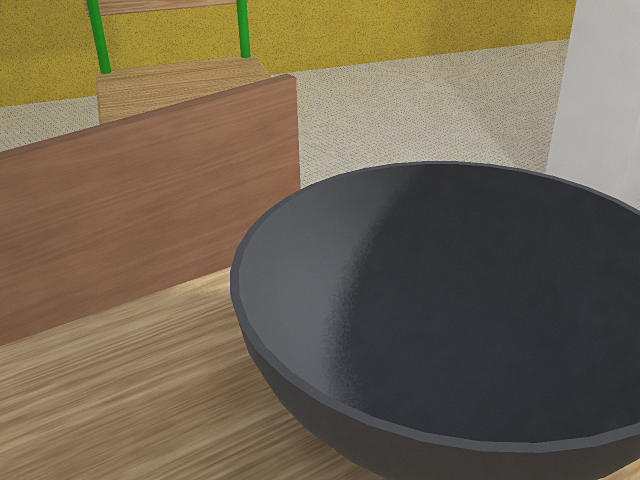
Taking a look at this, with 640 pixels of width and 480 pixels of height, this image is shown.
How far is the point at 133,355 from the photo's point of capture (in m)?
0.279

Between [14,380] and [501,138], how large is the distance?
7.810 feet

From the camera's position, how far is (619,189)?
6.082 ft

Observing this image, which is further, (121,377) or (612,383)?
(121,377)

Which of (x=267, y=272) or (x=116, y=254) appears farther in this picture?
(x=116, y=254)

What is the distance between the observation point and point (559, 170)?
198.6cm

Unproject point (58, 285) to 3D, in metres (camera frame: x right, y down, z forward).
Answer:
(-0.294, 0.051, 0.741)

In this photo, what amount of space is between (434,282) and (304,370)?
8.1cm

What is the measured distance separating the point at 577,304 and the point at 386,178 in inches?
3.73

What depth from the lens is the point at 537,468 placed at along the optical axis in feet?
0.532

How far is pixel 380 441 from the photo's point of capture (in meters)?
0.168

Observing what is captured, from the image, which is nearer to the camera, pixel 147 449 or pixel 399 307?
pixel 147 449

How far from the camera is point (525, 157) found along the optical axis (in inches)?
91.51

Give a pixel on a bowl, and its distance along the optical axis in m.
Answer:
(450, 320), 0.286 m

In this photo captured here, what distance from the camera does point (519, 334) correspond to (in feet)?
0.906

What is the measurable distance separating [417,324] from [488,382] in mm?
42

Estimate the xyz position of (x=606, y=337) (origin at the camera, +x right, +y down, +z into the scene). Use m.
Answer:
(0.110, 0.037, 0.252)

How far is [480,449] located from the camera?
158mm
